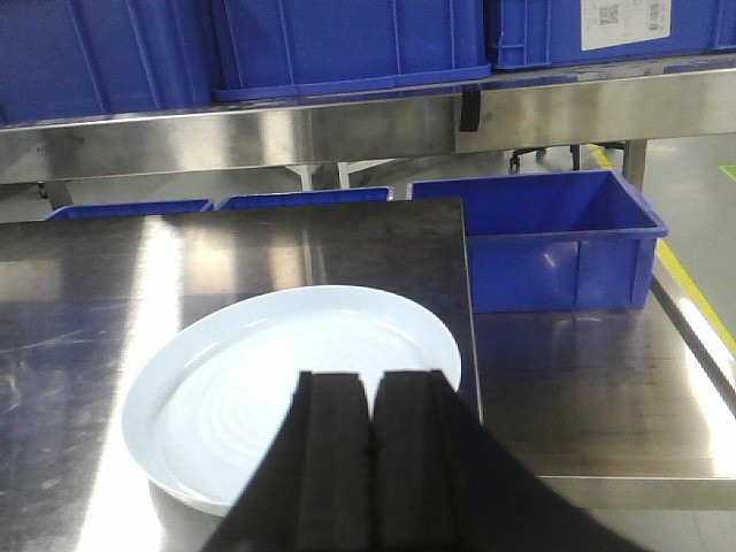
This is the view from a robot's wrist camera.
What depth does the camera see the spot at pixel [610, 500] at?
~76.8 cm.
I want to know how far the spot at pixel [646, 373] is from the camera.
~95.9 cm.
What depth does the camera see the spot at pixel [702, 469] at?
~75.7 cm.
What's the 3D distance the spot at pixel [108, 221] to the spot at pixel [554, 128]?
~47.8 cm.
